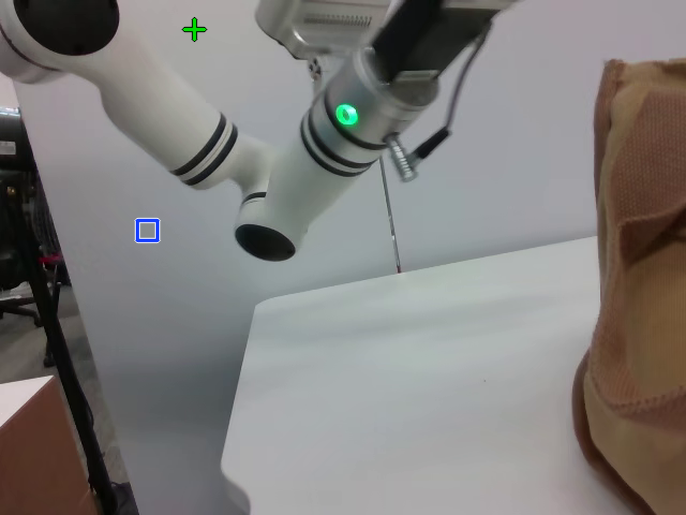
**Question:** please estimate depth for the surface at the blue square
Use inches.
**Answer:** 32.1

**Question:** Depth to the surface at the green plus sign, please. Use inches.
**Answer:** 30.4

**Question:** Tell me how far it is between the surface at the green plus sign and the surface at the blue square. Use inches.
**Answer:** 9.8

